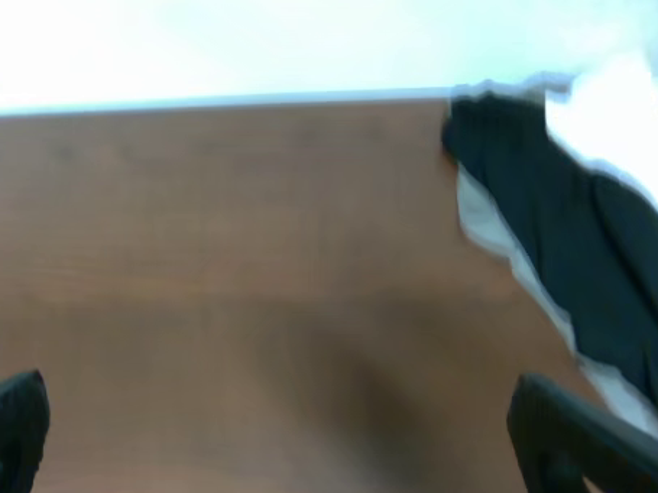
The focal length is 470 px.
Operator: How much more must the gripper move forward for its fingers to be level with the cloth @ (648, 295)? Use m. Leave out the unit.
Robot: 0.250
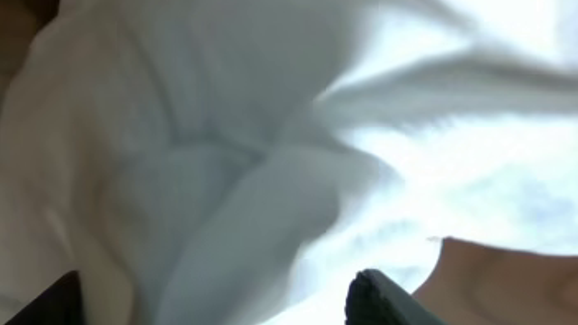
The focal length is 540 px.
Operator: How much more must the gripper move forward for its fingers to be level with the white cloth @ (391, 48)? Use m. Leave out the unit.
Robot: 0.098
